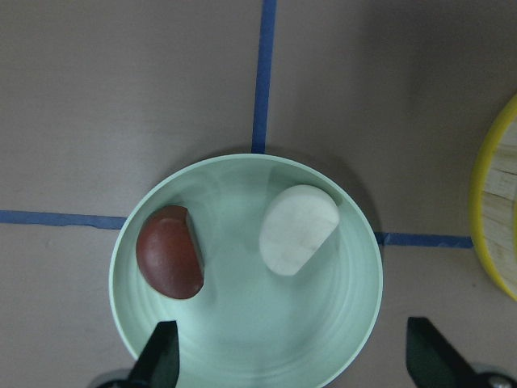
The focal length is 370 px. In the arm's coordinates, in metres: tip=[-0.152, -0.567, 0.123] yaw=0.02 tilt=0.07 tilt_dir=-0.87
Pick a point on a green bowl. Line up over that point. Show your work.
Green bowl: pixel (257, 327)
Where the gripper would land: (273, 255)
Error right in the image ~ -0.011 m
Error up in the image ~ -0.073 m
Image right, in the arm's axes = (cos(yaw), sin(yaw)) = (cos(0.02), sin(0.02)) = (1.000, 0.020)
Image up, in the arm's axes = (-sin(yaw), cos(yaw)) = (-0.020, 1.000)
Move = error right * image right + error up * image up = -0.011 * (1.000, 0.020) + (-0.073) * (-0.020, 1.000) = (-0.010, -0.073) m
New position = tip + move = (-0.152, -0.567) + (-0.010, -0.073) = (-0.162, -0.640) m
Distance to move = sqrt((-0.010)**2 + (-0.073)**2) = 0.074 m
Lined up to begin with (within 0.02 m)? 0.074 >= 0.02, so no
